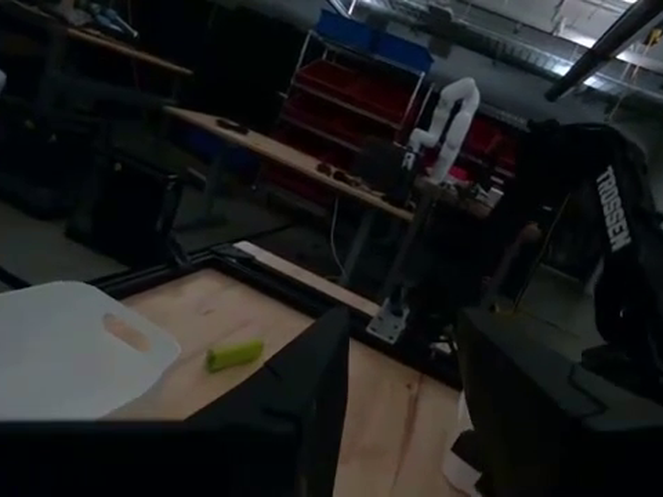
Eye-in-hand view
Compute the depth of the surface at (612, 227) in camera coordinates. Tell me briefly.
The surface at (612, 227) has a depth from the camera of 0.383 m.
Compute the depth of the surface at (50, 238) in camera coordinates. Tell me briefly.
The surface at (50, 238) has a depth from the camera of 2.552 m.
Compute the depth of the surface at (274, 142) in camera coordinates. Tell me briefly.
The surface at (274, 142) has a depth from the camera of 3.311 m.
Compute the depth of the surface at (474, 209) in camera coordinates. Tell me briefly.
The surface at (474, 209) has a depth from the camera of 2.552 m.
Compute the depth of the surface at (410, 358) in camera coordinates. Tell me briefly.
The surface at (410, 358) has a depth from the camera of 0.700 m.
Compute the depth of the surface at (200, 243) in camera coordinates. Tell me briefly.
The surface at (200, 243) has a depth from the camera of 3.033 m.
